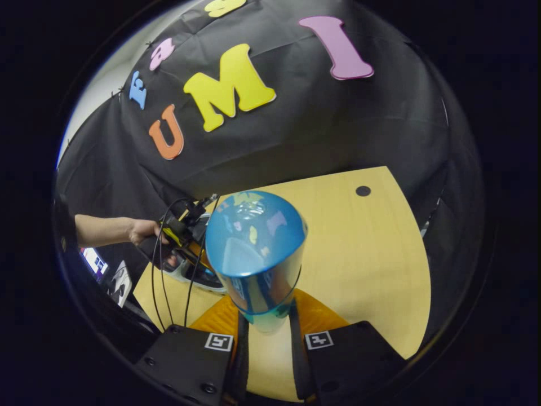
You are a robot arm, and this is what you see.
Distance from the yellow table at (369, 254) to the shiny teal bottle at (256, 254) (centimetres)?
Somewhere around 45.8 centimetres.
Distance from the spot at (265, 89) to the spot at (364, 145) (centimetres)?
Somewhere around 44.5 centimetres.
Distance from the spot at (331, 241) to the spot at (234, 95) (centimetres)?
Somewhere around 70.1 centimetres.
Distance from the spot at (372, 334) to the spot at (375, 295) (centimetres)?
Somewhere around 35.6 centimetres.
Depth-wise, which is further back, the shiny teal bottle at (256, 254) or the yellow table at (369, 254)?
The yellow table sits farther back.
